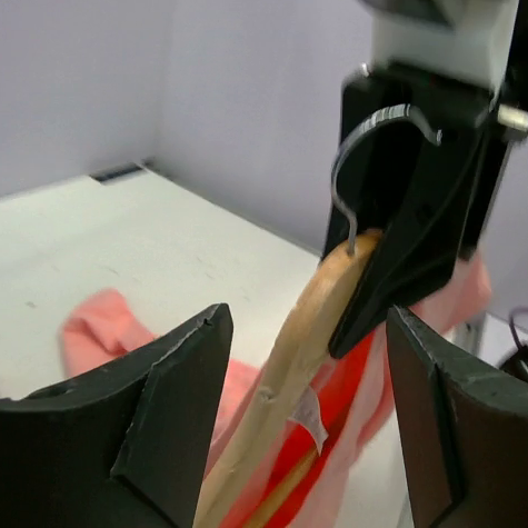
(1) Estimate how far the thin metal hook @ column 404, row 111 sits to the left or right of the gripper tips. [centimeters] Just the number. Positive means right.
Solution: 3.9
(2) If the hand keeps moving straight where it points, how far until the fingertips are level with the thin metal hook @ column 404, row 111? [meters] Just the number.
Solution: 0.084
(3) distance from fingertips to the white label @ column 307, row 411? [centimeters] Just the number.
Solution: 9.5
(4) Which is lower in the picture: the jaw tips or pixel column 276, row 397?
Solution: pixel column 276, row 397
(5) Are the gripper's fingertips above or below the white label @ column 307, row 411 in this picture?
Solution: above
